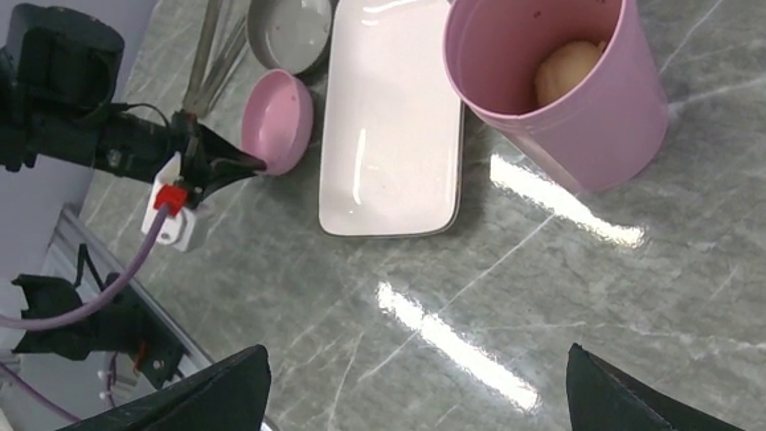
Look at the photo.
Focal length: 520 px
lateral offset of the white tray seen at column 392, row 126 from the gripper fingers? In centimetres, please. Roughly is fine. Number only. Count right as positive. -4
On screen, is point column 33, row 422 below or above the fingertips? Below.
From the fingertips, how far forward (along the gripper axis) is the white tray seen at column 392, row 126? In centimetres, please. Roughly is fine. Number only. 36
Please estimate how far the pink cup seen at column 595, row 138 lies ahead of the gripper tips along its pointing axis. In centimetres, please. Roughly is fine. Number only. 19
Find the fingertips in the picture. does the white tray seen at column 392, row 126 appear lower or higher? Higher.
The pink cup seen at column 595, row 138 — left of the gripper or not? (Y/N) N.
